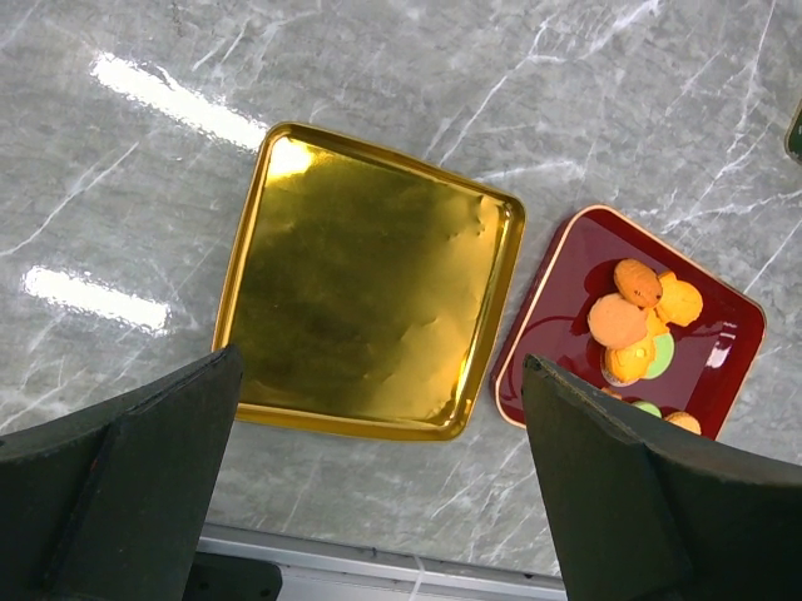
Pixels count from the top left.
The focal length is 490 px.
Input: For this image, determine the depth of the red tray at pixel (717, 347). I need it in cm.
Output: Around 42.9 cm.
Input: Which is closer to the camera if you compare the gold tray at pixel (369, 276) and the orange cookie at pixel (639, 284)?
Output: The gold tray, I think.
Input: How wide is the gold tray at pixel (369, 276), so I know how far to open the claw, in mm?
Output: 180 mm wide.
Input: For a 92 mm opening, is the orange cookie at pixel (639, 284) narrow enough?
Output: yes
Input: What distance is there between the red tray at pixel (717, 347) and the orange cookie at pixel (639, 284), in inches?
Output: 5.3 in
